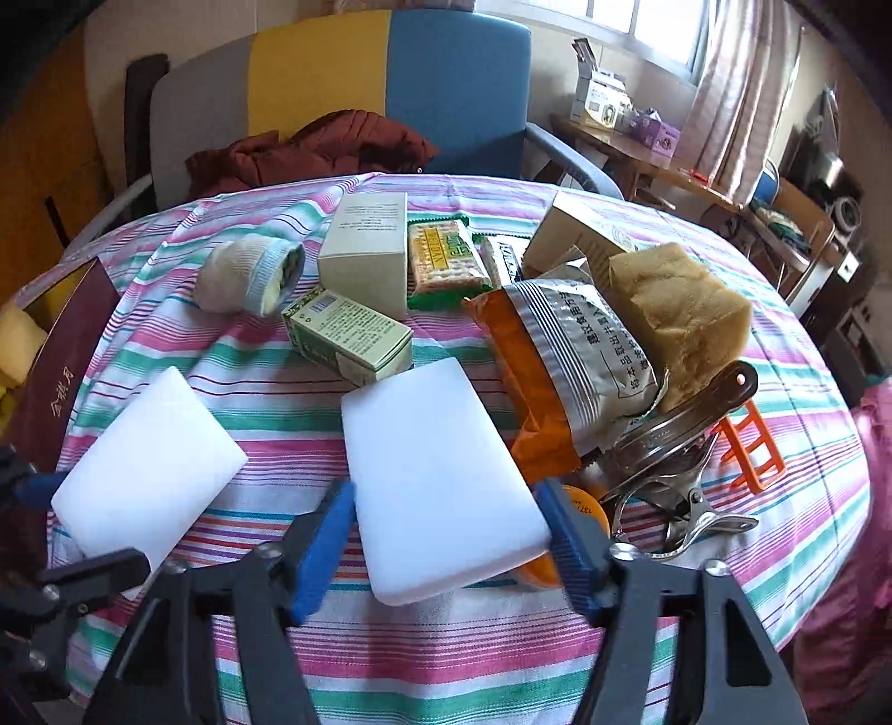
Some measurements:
<question>If the yellow sponge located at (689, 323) must end up exactly halfway across the photo, which way does it travel, left or right?
1. right
2. left</question>
<answer>2</answer>
<question>Rotate this image 180 degrees: would the white foam block located at (447, 512) then appear lower than the yellow sponge?
1. no
2. yes</question>
<answer>1</answer>
<question>To close the gap between the yellow sponge and the white foam block located at (447, 512) by moving only the white foam block located at (447, 512), which way should the arm slide it in the image, right or left?
1. left
2. right</question>
<answer>2</answer>
<question>Measuring distance in pixels from the image's bottom edge, which of the white foam block located at (447, 512) or the yellow sponge is farther?
1. the white foam block
2. the yellow sponge</question>
<answer>2</answer>
